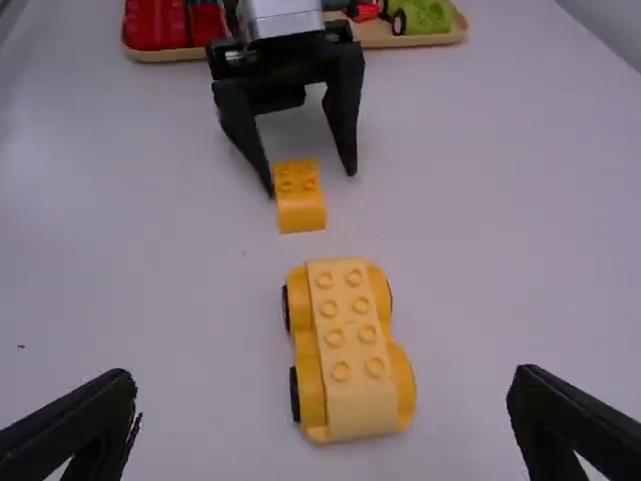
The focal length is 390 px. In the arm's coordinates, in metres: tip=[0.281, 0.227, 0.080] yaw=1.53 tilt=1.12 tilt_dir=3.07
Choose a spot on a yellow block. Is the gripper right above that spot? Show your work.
Yellow block: at (298, 195)
Where the gripper would land: (309, 468)
Offset right in the picture ≈ -0.012 m
Offset up in the picture ≈ 0.160 m
Picture right, in the arm's axes = (cos(yaw), sin(yaw)) = (cos(1.53), sin(1.53)) = (0.041, 0.999)
Picture up, in the arm's axes = (-sin(yaw), cos(yaw)) = (-0.999, 0.041)
Move = offset right × picture right + offset up × picture up = -0.012 × (0.041, 0.999) + 0.160 × (-0.999, 0.041) = (-0.160, -0.005) m
Target = tip + move = (0.281, 0.227) + (-0.160, -0.005) = (0.121, 0.222) m
Distance to move = √((-0.160)² + (-0.005)²) = 0.160 m
Lined up (within 0.02 m)? 0.160 ≥ 0.02, so no
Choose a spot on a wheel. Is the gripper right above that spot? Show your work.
Wheel: at (399, 22)
Where the gripper would land: (309, 468)
Offset right in the picture ≈ 0.089 m
Offset up in the picture ≈ 0.422 m
Picture right, in the arm's axes = (cos(yaw), sin(yaw)) = (cos(1.53), sin(1.53)) = (0.041, 0.999)
Picture up, in the arm's axes = (-sin(yaw), cos(yaw)) = (-0.999, 0.041)
Move = offset right × picture right + offset up × picture up = 0.089 × (0.041, 0.999) + 0.422 × (-0.999, 0.041) = (-0.418, 0.106) m
Target = tip + move = (0.281, 0.227) + (-0.418, 0.106) = (-0.137, 0.333) m
Distance to move = √((-0.418)² + 0.106²) = 0.431 m
Lined up (within 0.02 m)? 0.431 ≥ 0.02, so no
